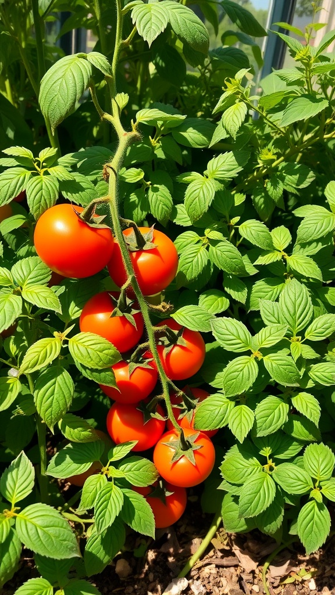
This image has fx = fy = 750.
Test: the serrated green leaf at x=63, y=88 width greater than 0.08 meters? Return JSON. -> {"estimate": false}
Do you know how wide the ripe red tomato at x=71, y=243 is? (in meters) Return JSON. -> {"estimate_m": 0.068}
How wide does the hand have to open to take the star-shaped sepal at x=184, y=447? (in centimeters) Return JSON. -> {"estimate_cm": 3.0}
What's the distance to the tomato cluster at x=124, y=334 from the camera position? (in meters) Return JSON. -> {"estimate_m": 0.670}
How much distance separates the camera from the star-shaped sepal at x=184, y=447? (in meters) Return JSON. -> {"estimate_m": 0.680}
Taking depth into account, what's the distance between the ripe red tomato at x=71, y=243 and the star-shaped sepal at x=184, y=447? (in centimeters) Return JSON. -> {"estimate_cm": 21.1}
